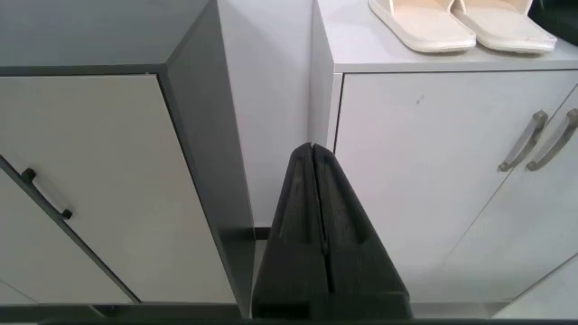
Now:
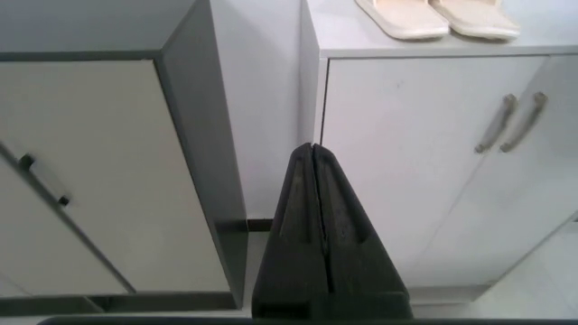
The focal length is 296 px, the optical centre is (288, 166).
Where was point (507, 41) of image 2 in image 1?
[540, 55]
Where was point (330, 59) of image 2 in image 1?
[345, 73]
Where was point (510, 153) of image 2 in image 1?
[538, 171]
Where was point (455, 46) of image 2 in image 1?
[482, 60]
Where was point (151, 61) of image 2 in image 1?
[154, 76]
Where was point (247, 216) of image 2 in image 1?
[255, 224]
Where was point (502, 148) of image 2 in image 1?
[529, 166]
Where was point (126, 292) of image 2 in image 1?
[132, 302]
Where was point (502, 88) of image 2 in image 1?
[533, 104]
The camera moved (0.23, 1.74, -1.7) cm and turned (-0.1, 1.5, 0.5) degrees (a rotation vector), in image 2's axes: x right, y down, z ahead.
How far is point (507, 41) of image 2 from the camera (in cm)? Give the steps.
Same point in image 1: (540, 55)
Lens distortion: small
Corrected for the turn = (540, 55) rotated by (0.1, -1.5, -0.5) degrees = (526, 55)
Parallax in x = 526 - 507 = 19 px
Pixels from centre = 526 - 288 = 238 px
Depth = (focal length * move right - pixels from centre * move ahead) / parallax = (296 * 0.23 - 238 * (-1.7)) / 19 = (68.08 - (-404.6)) / 19 = 472.68 / 19 = 24.9 cm
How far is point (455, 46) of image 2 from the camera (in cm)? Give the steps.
Same point in image 1: (482, 60)
Lens distortion: small
Corrected for the turn = (482, 60) rotated by (0.1, -1.5, -0.5) degrees = (470, 60)
Parallax in x = 470 - 455 = 15 px
Pixels from centre = 470 - 288 = 182 px
Depth = (focal length * move right - pixels from centre * move ahead) / parallax = (296 * 0.23 - 182 * (-1.7)) / 15 = (68.08 - (-309.4)) / 15 = 377.48 / 15 = 25.2 cm
